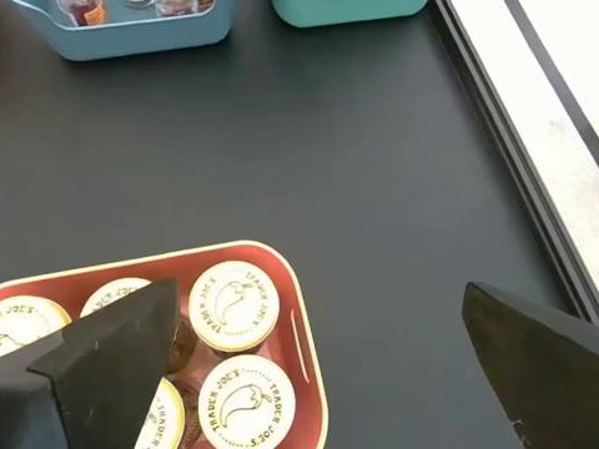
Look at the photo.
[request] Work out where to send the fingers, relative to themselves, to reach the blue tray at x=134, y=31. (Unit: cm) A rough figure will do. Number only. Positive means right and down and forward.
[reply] (-15, -9, 32)
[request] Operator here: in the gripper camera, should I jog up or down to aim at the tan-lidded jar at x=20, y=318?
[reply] down
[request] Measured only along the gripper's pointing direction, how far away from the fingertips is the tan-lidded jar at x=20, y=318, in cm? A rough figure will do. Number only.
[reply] 8
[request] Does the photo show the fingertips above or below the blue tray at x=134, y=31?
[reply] below
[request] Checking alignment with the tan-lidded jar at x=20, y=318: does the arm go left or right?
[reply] left
